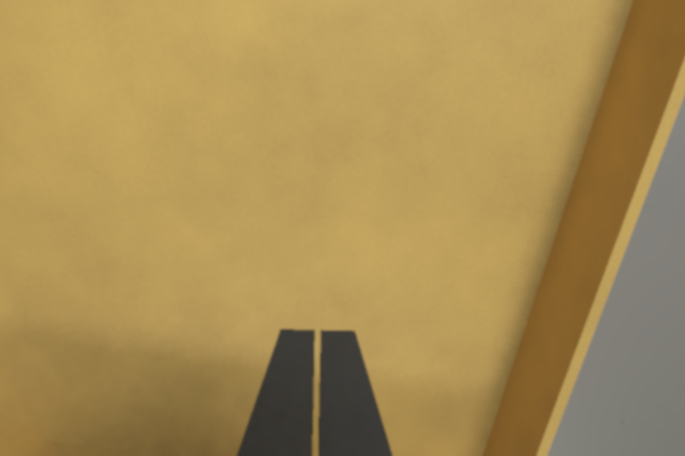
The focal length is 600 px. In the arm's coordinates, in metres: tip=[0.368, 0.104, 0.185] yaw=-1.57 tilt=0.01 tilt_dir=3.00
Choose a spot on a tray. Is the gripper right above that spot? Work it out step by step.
Tray: at (261, 197)
Going straight down, the gripper lands at: (321, 187)
Error right in the picture ≈ -0.019 m
Error up in the picture ≈ -0.004 m
Picture right, in the arm's axes = (cos(yaw), sin(yaw)) = (cos(-1.57), sin(-1.57)) = (0.001, -1.000)
Picture up, in the arm's axes = (-sin(yaw), cos(yaw)) = (1.000, 0.001)
Move = error right * picture right + error up * picture up = -0.019 * (0.001, -1.000) + (-0.004) * (1.000, 0.001) = (-0.004, 0.019) m
Goal = tip + move = (0.368, 0.104) + (-0.004, 0.019) = (0.364, 0.123) m
Distance to move = sqrt((-0.004)^2 + 0.019^2) = 0.019 m
Lined up (within 0.02 m)? 0.019 < 0.02, so yes
